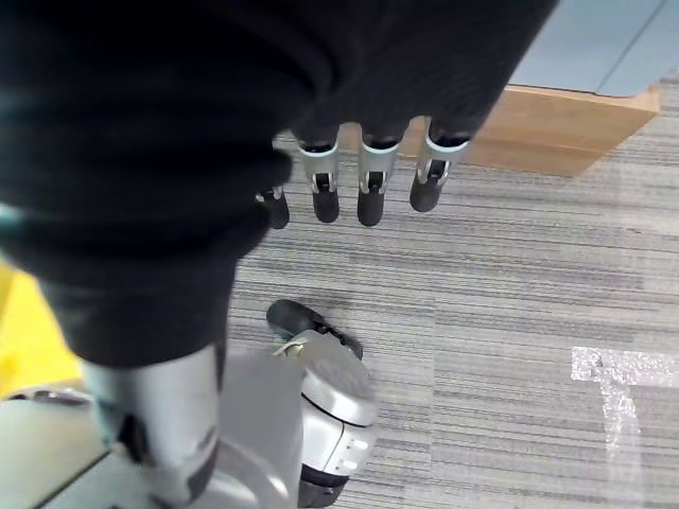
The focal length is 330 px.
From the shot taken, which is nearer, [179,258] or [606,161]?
[179,258]

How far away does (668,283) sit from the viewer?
1.945 feet

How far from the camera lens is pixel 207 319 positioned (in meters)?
0.10

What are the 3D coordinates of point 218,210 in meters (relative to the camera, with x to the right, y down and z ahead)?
(-0.027, -0.016, 0.087)

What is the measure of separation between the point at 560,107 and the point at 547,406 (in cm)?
47.3

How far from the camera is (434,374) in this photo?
23.33 inches

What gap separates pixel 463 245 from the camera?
62.5cm

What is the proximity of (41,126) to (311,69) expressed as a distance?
0.06m

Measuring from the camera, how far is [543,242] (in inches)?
24.32

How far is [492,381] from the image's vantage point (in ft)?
1.92

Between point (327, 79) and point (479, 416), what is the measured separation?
2.107 feet

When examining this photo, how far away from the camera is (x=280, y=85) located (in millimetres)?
83

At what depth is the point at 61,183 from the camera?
0.251ft

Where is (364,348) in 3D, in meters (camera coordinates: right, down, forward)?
(0.076, 0.141, 0.605)

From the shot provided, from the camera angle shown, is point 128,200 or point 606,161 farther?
point 606,161

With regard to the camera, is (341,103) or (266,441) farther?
(266,441)

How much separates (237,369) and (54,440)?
0.10 meters
